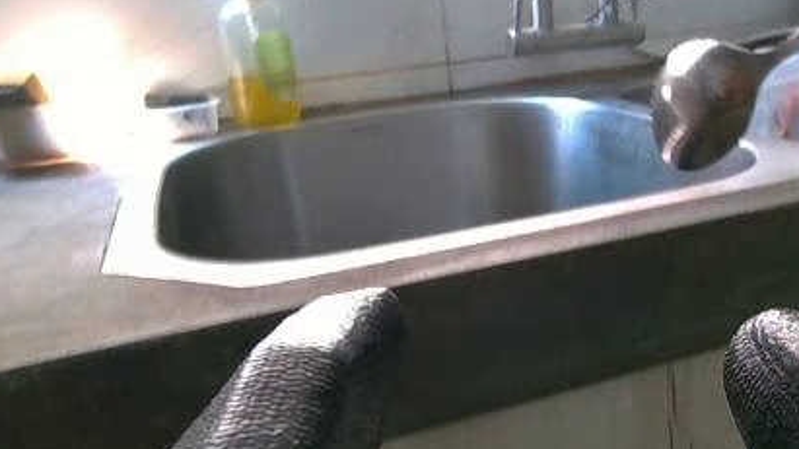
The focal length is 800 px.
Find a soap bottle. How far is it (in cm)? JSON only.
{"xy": [263, 86], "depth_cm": 82.1}
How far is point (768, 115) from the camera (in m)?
0.71
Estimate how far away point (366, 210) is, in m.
0.89
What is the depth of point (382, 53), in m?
0.93
